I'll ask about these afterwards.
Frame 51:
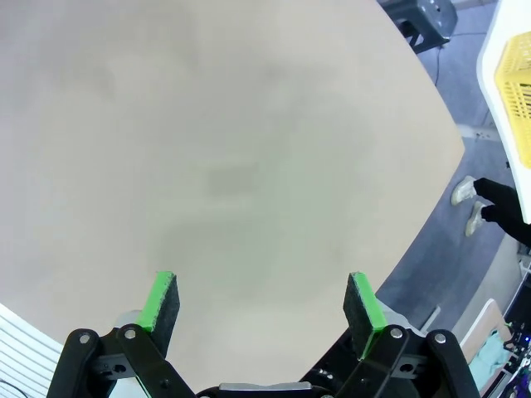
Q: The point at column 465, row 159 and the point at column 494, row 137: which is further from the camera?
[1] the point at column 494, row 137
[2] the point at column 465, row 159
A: 2
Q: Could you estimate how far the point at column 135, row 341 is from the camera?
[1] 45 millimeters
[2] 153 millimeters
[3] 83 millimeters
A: 3
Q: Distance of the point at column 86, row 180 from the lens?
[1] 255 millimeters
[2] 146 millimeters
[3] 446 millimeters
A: 1
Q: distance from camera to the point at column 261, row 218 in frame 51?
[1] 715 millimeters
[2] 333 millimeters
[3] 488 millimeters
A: 2
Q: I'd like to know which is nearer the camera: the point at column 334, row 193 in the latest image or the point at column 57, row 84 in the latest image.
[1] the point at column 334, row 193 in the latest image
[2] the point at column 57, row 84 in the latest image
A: 2
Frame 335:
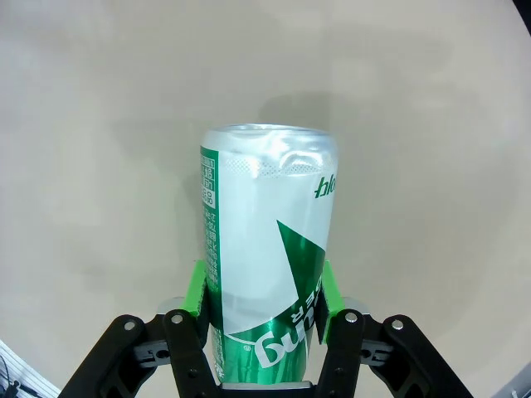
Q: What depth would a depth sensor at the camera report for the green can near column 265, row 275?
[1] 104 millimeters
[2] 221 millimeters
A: 1
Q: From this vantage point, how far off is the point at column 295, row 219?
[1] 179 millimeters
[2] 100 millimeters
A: 2
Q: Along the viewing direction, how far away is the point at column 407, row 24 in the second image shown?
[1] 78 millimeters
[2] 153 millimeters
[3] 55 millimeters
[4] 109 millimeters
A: 2
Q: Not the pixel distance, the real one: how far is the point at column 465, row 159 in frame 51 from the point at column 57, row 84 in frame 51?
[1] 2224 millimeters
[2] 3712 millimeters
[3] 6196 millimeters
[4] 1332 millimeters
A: 1
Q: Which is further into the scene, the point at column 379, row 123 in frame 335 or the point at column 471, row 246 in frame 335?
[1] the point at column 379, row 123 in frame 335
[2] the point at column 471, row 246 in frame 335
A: 2
